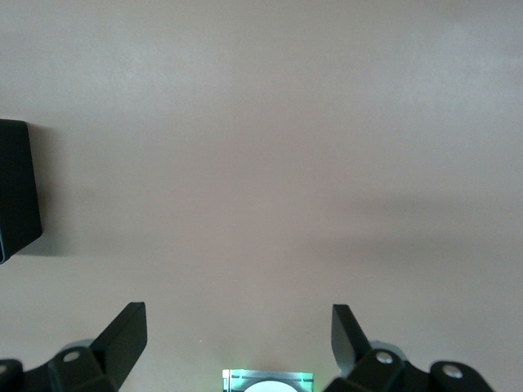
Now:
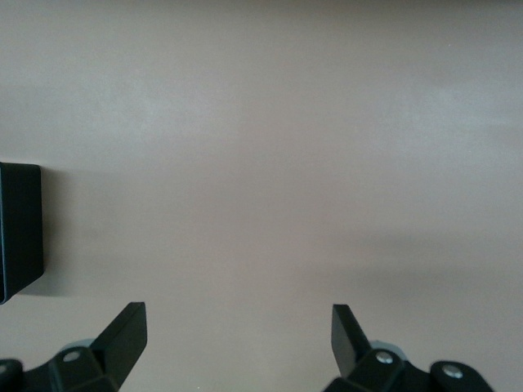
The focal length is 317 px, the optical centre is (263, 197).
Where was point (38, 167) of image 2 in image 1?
[25, 124]
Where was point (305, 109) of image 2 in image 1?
[304, 51]
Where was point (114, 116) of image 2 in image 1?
[98, 65]
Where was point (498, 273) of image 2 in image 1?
[505, 224]
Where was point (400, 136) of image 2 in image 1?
[407, 80]
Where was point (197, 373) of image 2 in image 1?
[200, 326]
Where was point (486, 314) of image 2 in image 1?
[489, 265]
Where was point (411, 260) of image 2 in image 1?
[415, 212]
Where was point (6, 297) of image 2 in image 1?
[4, 258]
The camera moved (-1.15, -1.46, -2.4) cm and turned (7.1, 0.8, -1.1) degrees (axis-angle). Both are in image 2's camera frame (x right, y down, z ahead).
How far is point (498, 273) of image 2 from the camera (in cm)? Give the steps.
In image 1: (505, 224)
Lens distortion: small
Without the rotation = (505, 224) rotated by (-7.1, -0.8, 1.1) degrees = (502, 268)
Disparity in y = 268 - 273 = -5 px, too small to triangulate
Depth: about 60.0 cm
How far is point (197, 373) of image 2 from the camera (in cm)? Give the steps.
In image 1: (200, 326)
Lens distortion: small
Without the rotation = (200, 326) rotated by (-7.1, -0.8, 1.1) degrees = (188, 374)
Disparity in x = 188 - 197 = -9 px, too small to triangulate
Depth: about 63.5 cm
